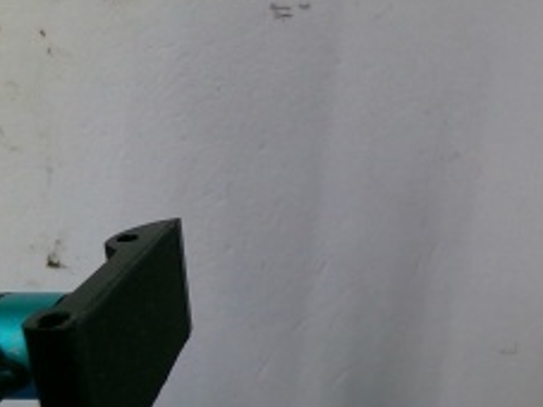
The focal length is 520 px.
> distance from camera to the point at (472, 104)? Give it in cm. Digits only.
19.8
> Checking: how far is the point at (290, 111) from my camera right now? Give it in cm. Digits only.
21.5
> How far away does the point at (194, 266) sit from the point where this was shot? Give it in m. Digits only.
0.225
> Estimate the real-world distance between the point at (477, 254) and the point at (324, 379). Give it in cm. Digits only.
8.2
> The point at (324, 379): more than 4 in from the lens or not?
yes
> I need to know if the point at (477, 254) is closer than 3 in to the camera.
no
